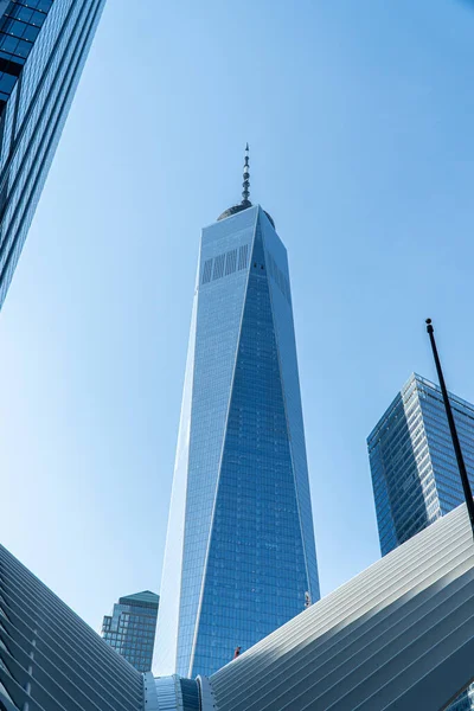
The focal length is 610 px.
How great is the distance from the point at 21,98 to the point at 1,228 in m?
11.4

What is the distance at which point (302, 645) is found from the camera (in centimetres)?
2484

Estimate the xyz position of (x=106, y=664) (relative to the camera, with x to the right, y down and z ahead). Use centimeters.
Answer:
(-619, 1460, 2903)

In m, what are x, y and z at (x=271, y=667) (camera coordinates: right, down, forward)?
(1.43, 12.79, 25.14)

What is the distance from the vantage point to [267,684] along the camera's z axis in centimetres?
2316

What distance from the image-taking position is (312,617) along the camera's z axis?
2972 centimetres

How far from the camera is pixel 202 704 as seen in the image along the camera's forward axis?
27594 mm

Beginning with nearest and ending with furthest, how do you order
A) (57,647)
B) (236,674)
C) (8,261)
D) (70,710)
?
(70,710)
(57,647)
(236,674)
(8,261)

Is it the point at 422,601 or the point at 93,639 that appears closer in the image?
the point at 422,601

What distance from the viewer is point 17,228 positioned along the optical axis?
193 feet

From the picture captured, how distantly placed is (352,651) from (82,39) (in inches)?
3108

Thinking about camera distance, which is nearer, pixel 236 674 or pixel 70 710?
pixel 70 710

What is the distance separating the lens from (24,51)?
122 feet

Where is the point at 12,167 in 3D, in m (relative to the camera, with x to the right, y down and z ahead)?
(-15.71, -13.14, 42.94)

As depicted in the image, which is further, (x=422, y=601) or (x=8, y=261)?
(x=8, y=261)

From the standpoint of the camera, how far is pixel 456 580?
61.7ft

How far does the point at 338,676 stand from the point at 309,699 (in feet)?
3.51

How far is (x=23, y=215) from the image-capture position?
61.5 metres

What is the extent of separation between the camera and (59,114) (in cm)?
7388

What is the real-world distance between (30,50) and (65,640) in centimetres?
3335

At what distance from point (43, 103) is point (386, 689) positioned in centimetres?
5182

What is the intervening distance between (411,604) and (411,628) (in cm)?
212

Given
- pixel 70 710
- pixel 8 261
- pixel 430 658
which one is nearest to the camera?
pixel 430 658
